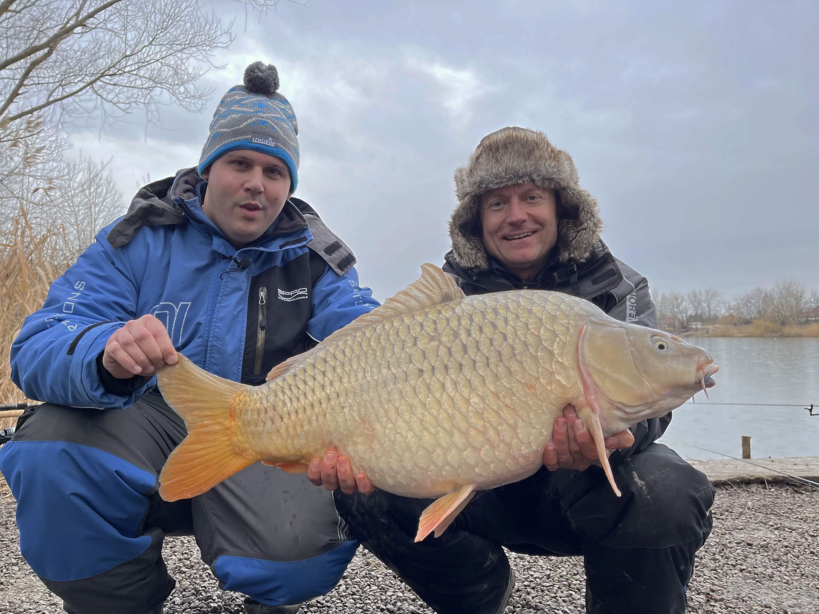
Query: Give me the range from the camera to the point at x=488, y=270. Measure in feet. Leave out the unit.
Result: 5.6
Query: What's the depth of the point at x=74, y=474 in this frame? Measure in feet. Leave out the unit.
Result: 4.2
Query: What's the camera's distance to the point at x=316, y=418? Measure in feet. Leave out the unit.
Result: 4.1
